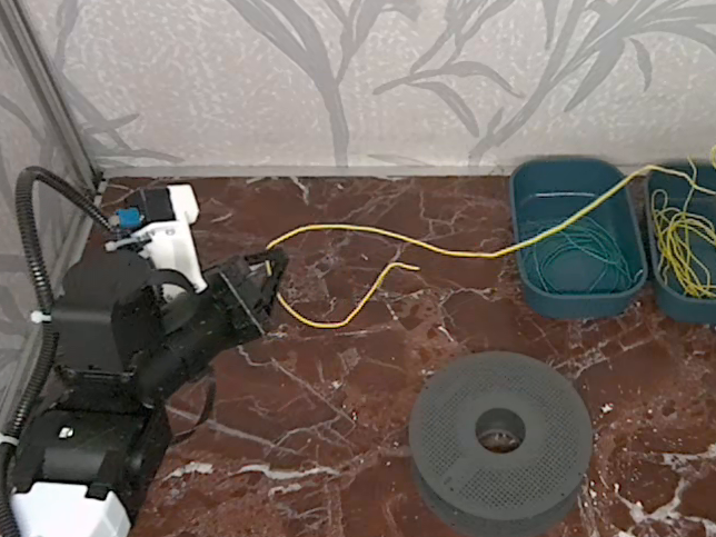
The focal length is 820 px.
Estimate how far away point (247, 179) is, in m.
1.243
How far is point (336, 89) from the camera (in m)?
1.171
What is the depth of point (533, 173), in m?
1.158
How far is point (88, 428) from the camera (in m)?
0.532
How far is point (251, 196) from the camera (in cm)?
121.2
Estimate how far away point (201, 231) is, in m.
1.174
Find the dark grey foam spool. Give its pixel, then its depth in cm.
(515, 461), 87.3 cm
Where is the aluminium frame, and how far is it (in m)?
(62, 110), 1.157 m
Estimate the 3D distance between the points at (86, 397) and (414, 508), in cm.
44.8
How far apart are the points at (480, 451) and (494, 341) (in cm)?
19.6
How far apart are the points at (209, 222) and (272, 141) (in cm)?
15.9
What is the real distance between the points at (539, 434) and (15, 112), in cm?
80.1
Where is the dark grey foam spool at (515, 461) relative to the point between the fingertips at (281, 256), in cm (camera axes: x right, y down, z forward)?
22.3, 22.1, 13.1
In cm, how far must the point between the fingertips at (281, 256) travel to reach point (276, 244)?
1.3
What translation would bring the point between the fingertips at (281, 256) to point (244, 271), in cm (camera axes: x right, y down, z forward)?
-1.2, 1.1, -9.1
